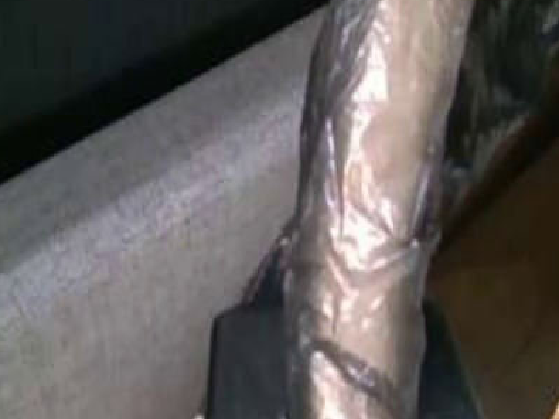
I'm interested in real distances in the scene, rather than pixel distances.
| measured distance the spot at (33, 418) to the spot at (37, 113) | 8 centimetres |
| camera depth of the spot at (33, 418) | 25 centimetres |
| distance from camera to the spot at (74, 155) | 24 centimetres |
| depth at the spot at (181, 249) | 27 centimetres |
